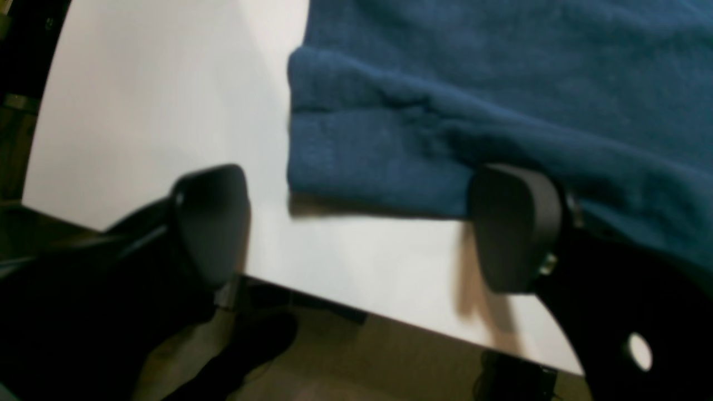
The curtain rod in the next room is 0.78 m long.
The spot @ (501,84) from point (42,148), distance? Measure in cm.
20.0
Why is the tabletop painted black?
The tabletop isn't black; it is white.
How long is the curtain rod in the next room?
The curtain rod is 0.78 m long.
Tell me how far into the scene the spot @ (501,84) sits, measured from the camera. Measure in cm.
10.9
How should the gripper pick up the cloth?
Pinch a raised fold or edge gently between the fingers, then lift slowly so it doesn't slip.
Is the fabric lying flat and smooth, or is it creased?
It is creased, with a raised fold running across it.
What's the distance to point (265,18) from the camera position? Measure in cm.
12.2
